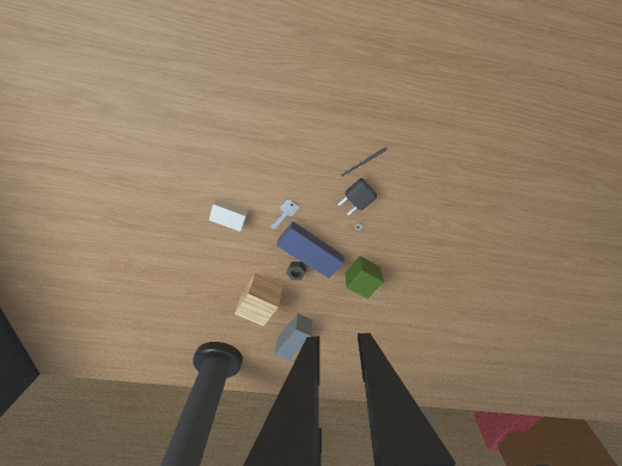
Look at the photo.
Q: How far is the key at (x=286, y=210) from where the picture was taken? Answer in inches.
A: 16.3
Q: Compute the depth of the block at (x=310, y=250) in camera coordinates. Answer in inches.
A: 16.5
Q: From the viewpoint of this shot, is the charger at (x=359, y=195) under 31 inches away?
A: yes
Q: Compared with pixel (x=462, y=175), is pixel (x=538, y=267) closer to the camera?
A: no
